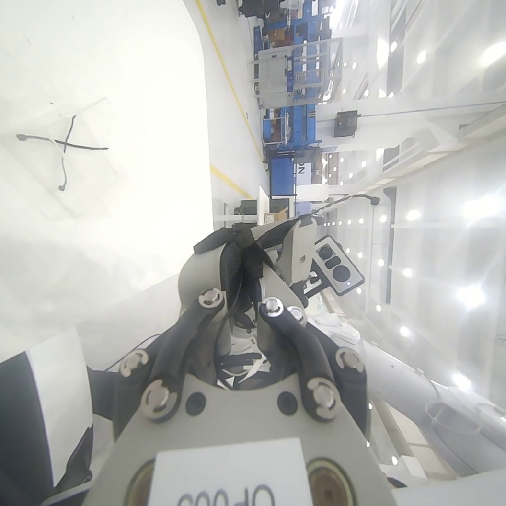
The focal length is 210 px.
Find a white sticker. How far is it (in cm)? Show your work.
Pixel: (264, 473)
Edge pixels: (154, 471), (306, 471)
Apparent size = 306 − 154 = 152 px
True size ≈ 3.4 cm
Distance from the camera = focal length × true size / apparent size = 210 × 3.4 / 152 = 4.7 cm
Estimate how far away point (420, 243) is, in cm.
466.1
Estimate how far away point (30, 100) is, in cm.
19.7
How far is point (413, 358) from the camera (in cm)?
451.1
